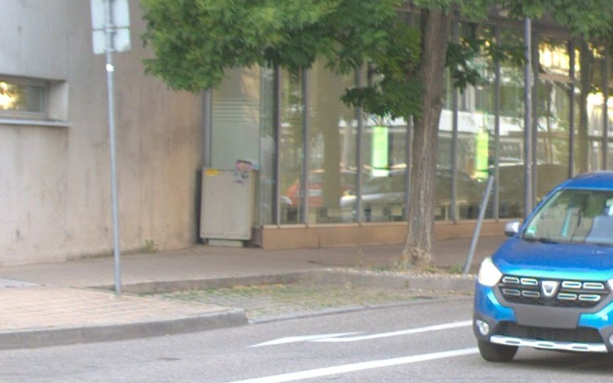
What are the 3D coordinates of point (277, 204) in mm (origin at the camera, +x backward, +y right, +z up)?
(-35924, -419, -193)

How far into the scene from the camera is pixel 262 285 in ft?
95.1

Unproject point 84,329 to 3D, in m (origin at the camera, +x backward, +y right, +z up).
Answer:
(-22.49, -2.02, -1.25)

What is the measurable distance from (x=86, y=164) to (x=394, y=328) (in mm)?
5692

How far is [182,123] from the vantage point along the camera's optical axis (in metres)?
33.3

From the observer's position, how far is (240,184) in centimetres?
3564

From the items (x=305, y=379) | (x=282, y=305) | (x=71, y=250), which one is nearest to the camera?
(x=305, y=379)

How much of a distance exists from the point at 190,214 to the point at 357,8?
18.7 ft

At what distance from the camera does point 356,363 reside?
70.6 ft

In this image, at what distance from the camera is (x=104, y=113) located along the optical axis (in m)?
30.2

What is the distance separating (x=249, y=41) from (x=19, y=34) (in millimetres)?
2741

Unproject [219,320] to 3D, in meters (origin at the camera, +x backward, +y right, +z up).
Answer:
(-24.08, -0.85, -1.25)

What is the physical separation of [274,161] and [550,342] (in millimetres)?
16130

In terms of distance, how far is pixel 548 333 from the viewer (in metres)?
20.2

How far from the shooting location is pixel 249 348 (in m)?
22.9

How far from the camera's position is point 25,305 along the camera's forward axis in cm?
2395

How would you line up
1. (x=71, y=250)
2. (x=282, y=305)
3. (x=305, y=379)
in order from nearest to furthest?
(x=305, y=379) < (x=282, y=305) < (x=71, y=250)

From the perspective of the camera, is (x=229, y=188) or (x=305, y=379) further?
(x=229, y=188)

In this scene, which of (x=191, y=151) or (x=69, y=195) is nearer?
(x=69, y=195)

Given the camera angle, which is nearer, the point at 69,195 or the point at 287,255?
the point at 69,195

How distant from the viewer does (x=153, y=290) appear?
88.5 feet

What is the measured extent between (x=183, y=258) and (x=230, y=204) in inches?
132

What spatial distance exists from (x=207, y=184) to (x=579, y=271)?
14854mm
